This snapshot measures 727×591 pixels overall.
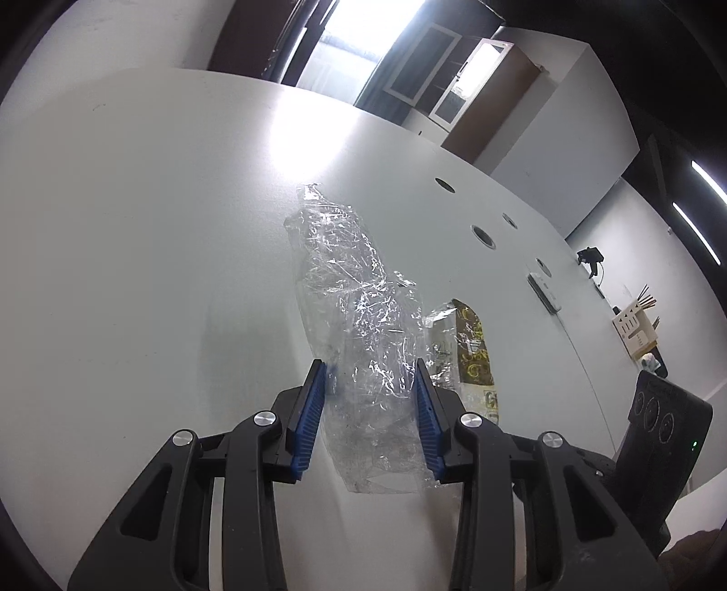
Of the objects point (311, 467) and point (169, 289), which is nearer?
point (311, 467)

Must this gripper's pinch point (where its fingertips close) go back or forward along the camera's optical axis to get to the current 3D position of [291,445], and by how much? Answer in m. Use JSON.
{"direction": "back", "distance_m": 0.060}

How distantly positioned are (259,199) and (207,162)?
0.322 ft

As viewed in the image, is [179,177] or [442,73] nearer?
[179,177]

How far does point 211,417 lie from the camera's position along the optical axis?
131 millimetres

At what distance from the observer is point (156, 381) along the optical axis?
0.125m

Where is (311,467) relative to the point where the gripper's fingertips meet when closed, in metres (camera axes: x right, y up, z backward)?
(-0.032, -0.062, -0.010)

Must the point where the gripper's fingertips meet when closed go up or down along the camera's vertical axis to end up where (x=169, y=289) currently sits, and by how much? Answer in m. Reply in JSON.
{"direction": "up", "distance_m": 0.044}

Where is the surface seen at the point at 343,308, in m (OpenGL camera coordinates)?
(-0.010, -0.003, -0.124)

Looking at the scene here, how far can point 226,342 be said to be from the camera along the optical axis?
16.3cm

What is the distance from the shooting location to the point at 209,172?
0.258 metres

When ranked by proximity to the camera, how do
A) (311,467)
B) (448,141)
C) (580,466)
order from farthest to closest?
(448,141)
(311,467)
(580,466)

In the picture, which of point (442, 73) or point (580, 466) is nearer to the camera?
point (580, 466)

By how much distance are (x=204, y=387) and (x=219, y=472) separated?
95 mm

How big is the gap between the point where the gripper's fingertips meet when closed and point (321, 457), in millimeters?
66

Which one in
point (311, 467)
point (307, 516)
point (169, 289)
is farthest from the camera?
point (169, 289)

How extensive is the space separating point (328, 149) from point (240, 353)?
0.404 metres

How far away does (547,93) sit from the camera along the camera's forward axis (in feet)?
4.637

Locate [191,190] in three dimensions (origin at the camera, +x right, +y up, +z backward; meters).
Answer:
(-0.179, 0.114, -0.229)

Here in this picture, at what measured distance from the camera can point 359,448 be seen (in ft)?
0.338

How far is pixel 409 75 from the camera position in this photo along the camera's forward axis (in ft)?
7.233

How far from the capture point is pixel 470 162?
216.0 centimetres

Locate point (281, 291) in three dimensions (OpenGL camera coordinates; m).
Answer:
(-0.066, 0.008, -0.210)

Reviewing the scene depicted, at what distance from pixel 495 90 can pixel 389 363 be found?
2515 millimetres

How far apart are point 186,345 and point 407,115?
123.34 inches

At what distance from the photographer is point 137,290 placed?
0.482ft

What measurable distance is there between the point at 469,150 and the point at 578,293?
1.880 m
